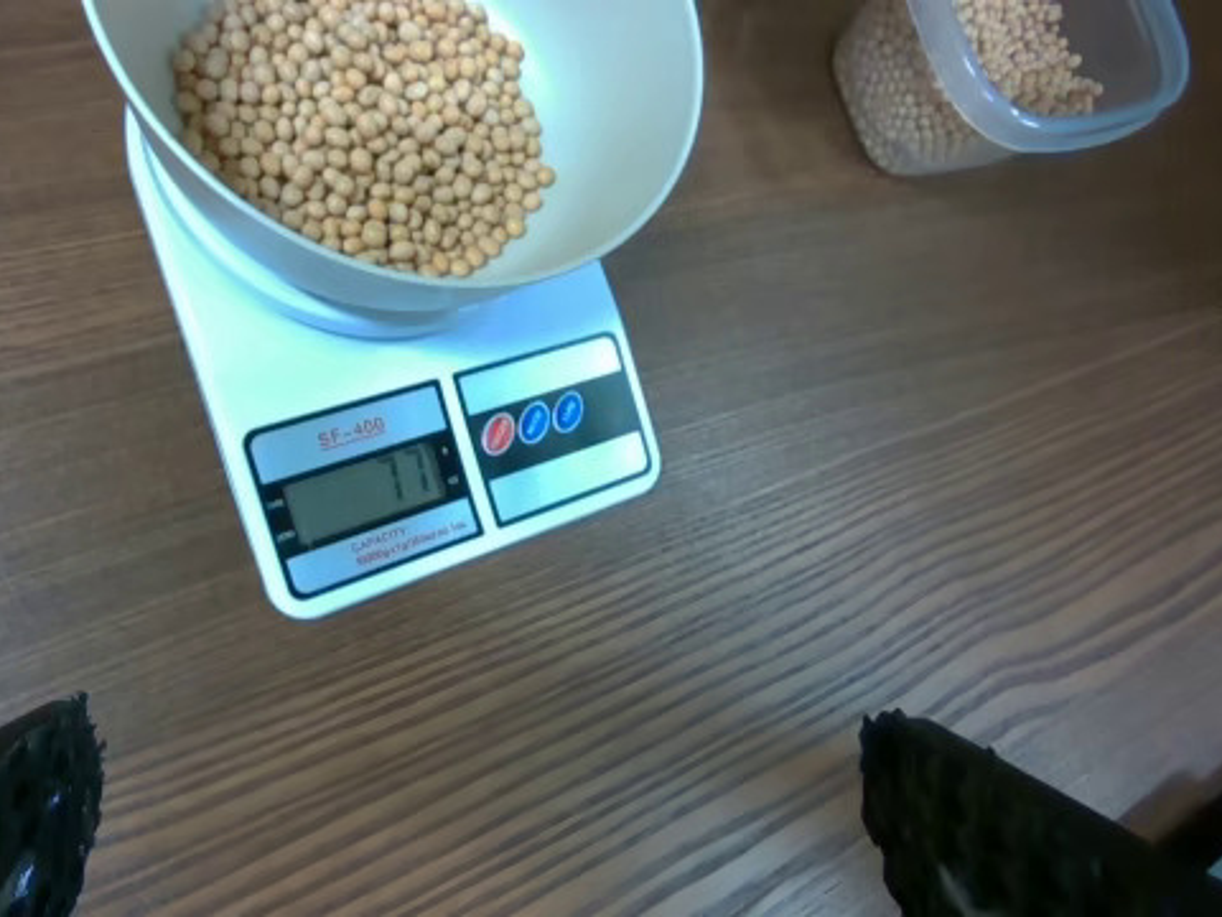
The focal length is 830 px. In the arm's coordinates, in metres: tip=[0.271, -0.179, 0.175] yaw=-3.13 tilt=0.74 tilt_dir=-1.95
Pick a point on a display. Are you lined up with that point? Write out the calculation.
Display: at (355, 495)
Going straight down, the gripper lands at: (304, 681)
Offset right in the image ≈ 0.011 m
Offset up in the image ≈ 0.060 m
Image right, in the arm's axes = (cos(yaw), sin(yaw)) = (cos(-3.13), sin(-3.13)) = (-1.000, -0.012)
Image up, in the arm's axes = (-sin(yaw), cos(yaw)) = (0.012, -1.000)
Move = offset right * image right + offset up * image up = 0.011 * (-1.000, -0.012) + 0.060 * (0.012, -1.000) = (-0.010, -0.060) m
Goal = tip + move = (0.271, -0.179) + (-0.010, -0.060) = (0.261, -0.239) m
Length of the move = sqrt((-0.010)^2 + (-0.060)^2) = 0.061 m
Lined up (within 0.02 m)? 0.061 >= 0.02, so no
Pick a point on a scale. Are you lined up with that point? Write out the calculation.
Scale: at (434, 431)
Going straight down, the gripper lands at: (304, 681)
Offset right in the image ≈ 0.036 m
Offset up in the image ≈ 0.083 m
Image right, in the arm's axes = (cos(yaw), sin(yaw)) = (cos(-3.13), sin(-3.13)) = (-1.000, -0.012)
Image up, in the arm's axes = (-sin(yaw), cos(yaw)) = (0.012, -1.000)
Move = offset right * image right + offset up * image up = 0.036 * (-1.000, -0.012) + 0.083 * (0.012, -1.000) = (-0.035, -0.083) m
Goal = tip + move = (0.271, -0.179) + (-0.035, -0.083) = (0.236, -0.262) m
Length of the move = sqrt((-0.035)^2 + (-0.083)^2) = 0.090 m
Lined up (within 0.02 m)? 0.090 >= 0.02, so no
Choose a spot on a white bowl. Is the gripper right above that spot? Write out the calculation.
White bowl: at (614, 49)
Going straight down, the gripper lands at: (304, 681)
Offset right in the image ≈ 0.076 m
Offset up in the image ≈ 0.199 m
Image right, in the arm's axes = (cos(yaw), sin(yaw)) = (cos(-3.13), sin(-3.13)) = (-1.000, -0.012)
Image up, in the arm's axes = (-sin(yaw), cos(yaw)) = (0.012, -1.000)
Move = offset right * image right + offset up * image up = 0.076 * (-1.000, -0.012) + 0.199 * (0.012, -1.000) = (-0.074, -0.200) m
Goal = tip + move = (0.271, -0.179) + (-0.074, -0.200) = (0.197, -0.379) m
Length of the move = sqrt((-0.074)^2 + (-0.200)^2) = 0.213 m
Lined up (within 0.02 m)? 0.213 >= 0.02, so no
